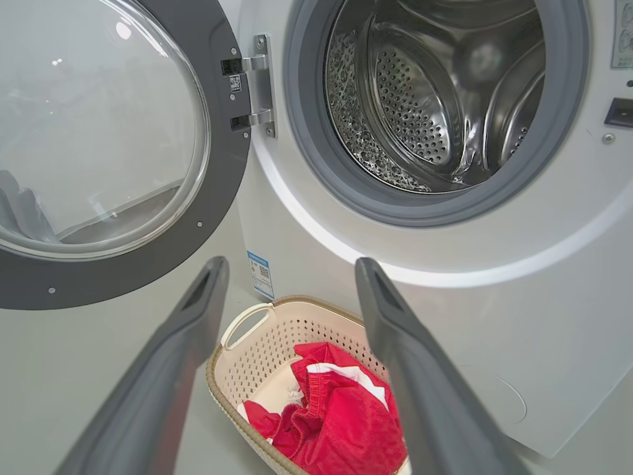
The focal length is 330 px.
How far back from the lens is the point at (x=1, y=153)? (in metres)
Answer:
0.254 m.
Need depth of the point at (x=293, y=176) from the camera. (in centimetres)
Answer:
50.4 cm.
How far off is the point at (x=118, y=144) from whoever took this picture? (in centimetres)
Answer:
32.2 cm.
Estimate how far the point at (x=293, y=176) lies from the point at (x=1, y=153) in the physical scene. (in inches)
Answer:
13.8 in.
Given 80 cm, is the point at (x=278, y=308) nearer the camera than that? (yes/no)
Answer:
Yes.
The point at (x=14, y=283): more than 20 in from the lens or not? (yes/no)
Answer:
No.
